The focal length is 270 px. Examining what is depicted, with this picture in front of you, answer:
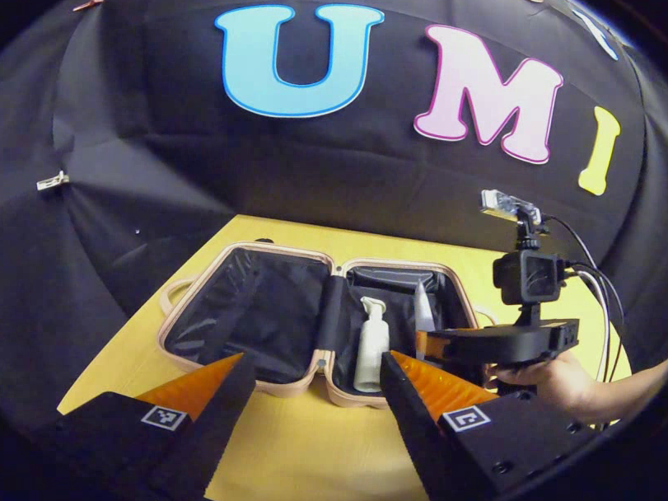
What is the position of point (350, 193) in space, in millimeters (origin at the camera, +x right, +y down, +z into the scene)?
(41, -158, 637)

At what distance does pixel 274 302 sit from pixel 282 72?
0.49 meters

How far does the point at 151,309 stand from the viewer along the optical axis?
1.330ft

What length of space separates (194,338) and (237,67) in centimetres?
56.7

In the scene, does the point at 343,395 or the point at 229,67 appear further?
the point at 229,67

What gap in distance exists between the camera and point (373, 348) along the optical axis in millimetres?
366

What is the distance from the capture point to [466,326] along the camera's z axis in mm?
374

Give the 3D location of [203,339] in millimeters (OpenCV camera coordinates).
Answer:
(-182, 145, 327)

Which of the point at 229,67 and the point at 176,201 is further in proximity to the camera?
the point at 176,201

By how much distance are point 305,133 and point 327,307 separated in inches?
15.97

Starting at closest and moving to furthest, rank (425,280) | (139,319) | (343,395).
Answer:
(343,395) < (139,319) < (425,280)

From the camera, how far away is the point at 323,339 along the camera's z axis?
0.34 meters

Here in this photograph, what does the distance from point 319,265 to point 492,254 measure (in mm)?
549

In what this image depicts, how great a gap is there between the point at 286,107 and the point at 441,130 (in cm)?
33.2

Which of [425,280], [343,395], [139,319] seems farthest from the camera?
[425,280]

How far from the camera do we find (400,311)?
1.576 ft

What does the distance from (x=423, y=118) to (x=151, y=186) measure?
0.73 m

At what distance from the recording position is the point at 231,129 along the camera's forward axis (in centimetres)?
51.5

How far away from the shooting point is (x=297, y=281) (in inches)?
18.52

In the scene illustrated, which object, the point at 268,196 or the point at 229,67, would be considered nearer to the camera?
the point at 229,67

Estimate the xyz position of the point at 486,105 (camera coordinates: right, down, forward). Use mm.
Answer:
(333, -346, 421)

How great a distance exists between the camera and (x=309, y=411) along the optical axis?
29.5 cm

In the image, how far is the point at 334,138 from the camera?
52.7 centimetres
